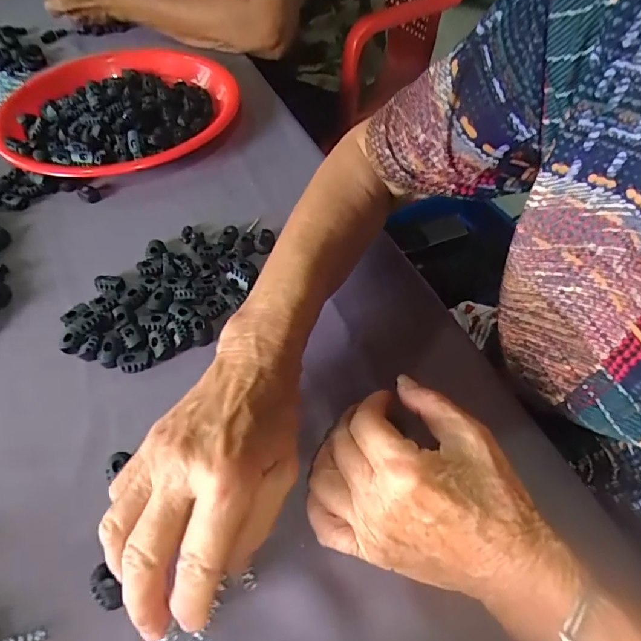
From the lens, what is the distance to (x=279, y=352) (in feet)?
0.783

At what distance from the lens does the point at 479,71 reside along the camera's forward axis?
0.768 feet

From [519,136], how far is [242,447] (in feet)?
0.693

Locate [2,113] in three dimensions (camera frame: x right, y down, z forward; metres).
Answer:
(-0.323, -0.209, 0.450)

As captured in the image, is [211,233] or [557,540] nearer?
[557,540]

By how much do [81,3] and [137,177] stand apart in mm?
372

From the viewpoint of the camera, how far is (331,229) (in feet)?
0.955

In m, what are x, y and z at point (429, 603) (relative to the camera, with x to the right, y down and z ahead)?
(0.054, 0.141, 0.229)

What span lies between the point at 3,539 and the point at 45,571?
3.4cm

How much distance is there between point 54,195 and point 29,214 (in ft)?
0.095

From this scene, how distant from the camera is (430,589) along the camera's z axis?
0.765ft

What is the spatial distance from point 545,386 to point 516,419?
0.041 m

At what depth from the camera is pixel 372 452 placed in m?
0.228

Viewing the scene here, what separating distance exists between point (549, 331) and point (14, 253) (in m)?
0.424

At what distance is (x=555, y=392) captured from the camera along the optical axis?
0.915ft

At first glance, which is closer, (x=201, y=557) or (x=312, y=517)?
(x=201, y=557)

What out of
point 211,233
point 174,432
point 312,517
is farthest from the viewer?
point 211,233

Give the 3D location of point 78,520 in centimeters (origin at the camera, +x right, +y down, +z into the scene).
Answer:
(-13.9, 11.5, 25.9)

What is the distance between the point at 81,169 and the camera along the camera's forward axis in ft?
1.366

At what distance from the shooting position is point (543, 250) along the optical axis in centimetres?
26.6

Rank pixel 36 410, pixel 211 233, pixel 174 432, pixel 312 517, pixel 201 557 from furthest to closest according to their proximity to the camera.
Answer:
1. pixel 211 233
2. pixel 36 410
3. pixel 312 517
4. pixel 174 432
5. pixel 201 557

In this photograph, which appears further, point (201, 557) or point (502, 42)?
point (502, 42)

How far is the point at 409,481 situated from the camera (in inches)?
8.23
